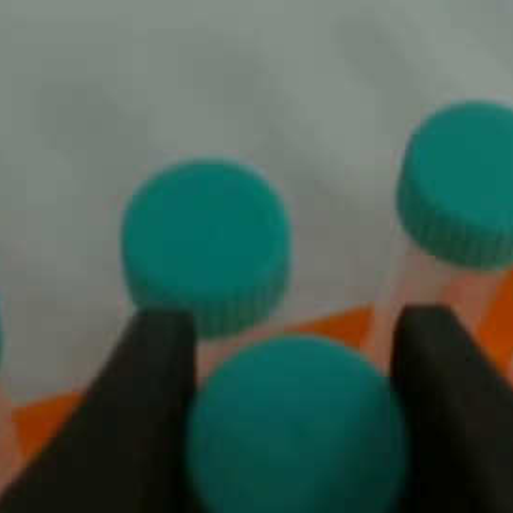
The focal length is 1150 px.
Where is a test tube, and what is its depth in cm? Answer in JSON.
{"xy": [296, 451], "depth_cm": 10.3}
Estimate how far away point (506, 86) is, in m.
0.312
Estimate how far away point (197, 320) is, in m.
0.136
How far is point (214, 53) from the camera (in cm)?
31.3
